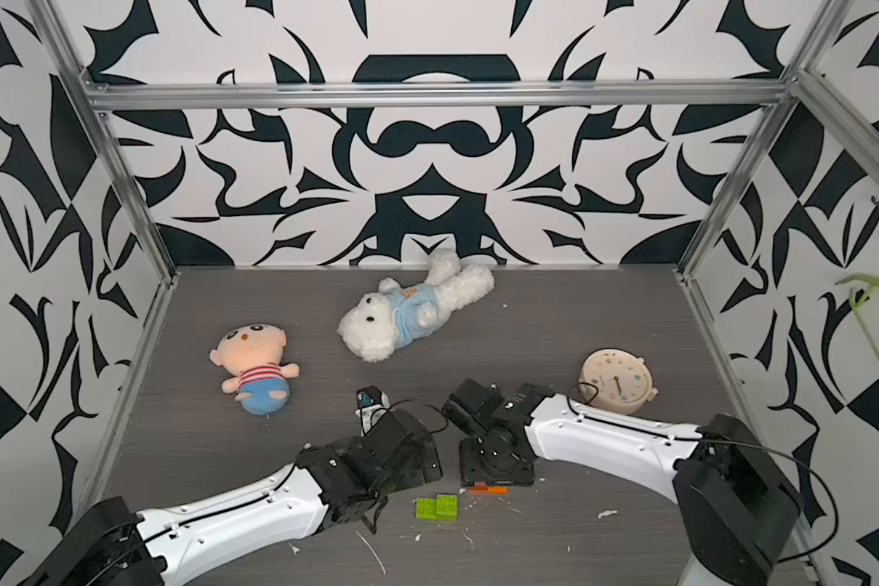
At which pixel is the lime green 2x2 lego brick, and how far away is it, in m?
(445, 504), 0.868 m
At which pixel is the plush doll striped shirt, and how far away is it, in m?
(256, 351), 0.990 m
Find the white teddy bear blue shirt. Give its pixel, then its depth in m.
(382, 320), 1.024 m
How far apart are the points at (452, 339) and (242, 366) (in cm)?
40.4
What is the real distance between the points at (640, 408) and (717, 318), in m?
0.357
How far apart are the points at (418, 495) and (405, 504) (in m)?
0.026
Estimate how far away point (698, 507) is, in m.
0.464
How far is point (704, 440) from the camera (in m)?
0.507
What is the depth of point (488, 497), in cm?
90.4
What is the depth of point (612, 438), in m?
0.551
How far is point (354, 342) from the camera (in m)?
1.025
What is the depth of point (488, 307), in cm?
107.8
